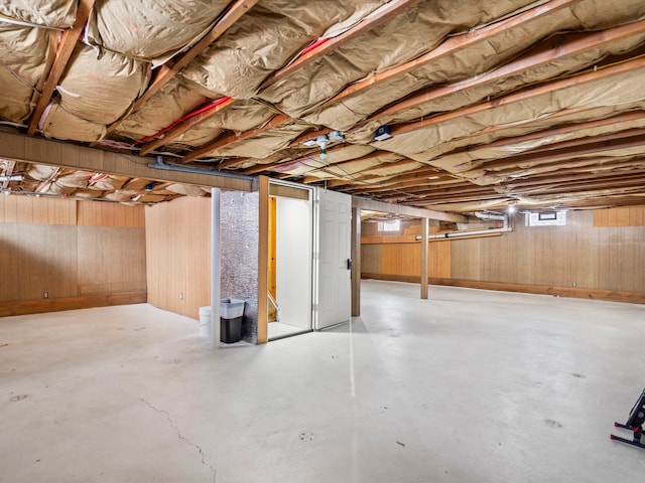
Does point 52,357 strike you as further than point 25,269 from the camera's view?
No

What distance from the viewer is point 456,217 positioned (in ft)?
31.1

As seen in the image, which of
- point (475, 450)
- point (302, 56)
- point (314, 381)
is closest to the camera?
point (302, 56)

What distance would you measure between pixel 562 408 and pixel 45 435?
378 centimetres

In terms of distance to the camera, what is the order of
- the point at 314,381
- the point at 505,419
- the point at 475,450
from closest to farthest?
the point at 475,450 < the point at 505,419 < the point at 314,381

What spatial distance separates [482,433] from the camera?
225cm

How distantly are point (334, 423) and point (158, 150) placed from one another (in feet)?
9.82

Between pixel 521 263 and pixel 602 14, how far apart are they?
8826mm

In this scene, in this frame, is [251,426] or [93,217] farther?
[93,217]

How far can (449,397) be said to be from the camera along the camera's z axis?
2.77 m

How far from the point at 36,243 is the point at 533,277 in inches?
448

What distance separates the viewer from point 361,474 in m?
1.84

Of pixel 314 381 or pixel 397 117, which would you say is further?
pixel 314 381

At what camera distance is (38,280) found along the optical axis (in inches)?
247

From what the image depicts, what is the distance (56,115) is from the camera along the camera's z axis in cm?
228

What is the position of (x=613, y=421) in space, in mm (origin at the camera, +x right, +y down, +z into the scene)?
(2127, 1316, 2420)

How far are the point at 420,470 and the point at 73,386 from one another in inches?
119

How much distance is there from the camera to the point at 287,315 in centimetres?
529

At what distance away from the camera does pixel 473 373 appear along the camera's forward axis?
3.29 m

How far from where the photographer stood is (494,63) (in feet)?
5.75

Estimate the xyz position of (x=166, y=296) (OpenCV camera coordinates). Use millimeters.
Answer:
(-3025, 1067, 6426)

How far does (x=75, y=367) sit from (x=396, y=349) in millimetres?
3529

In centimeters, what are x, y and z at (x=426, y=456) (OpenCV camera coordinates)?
(63, 130, 200)
